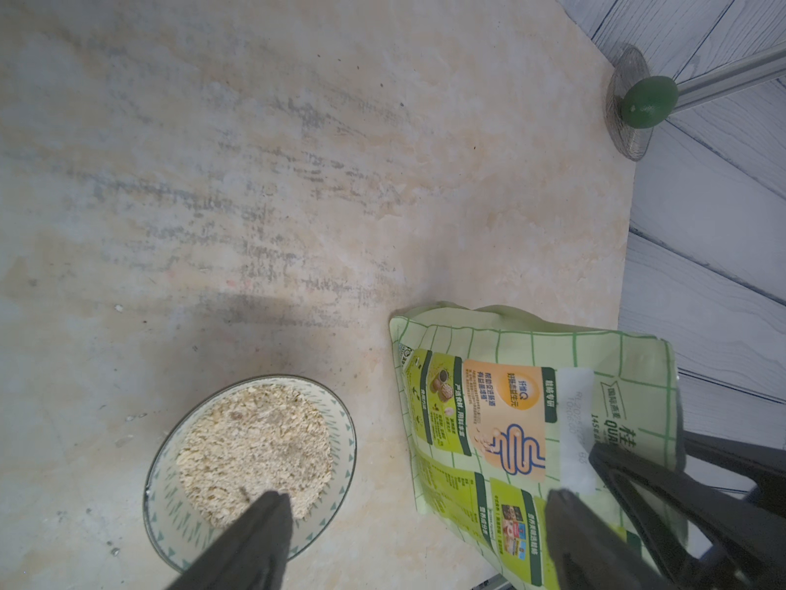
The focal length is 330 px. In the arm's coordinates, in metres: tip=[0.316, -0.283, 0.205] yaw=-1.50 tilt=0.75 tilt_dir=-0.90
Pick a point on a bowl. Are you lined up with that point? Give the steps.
Bowl: at (182, 533)
Going straight down, the gripper lands at: (268, 383)
Offset right in the image ≈ -0.049 m
Offset up in the image ≈ -0.072 m
Image right, in the arm's axes = (cos(yaw), sin(yaw)) = (cos(-1.50), sin(-1.50)) = (0.071, -0.997)
Image up, in the arm's axes = (-sin(yaw), cos(yaw)) = (0.997, 0.071)
Move = offset right × image right + offset up × image up = -0.049 × (0.071, -0.997) + (-0.072) × (0.997, 0.071) = (-0.075, 0.044) m
Target = tip + move = (0.316, -0.283) + (-0.075, 0.044) = (0.241, -0.239) m
Distance to move = √((-0.075)² + 0.044²) = 0.087 m
Lined up (within 0.02 m)? 0.087 ≥ 0.02, so no
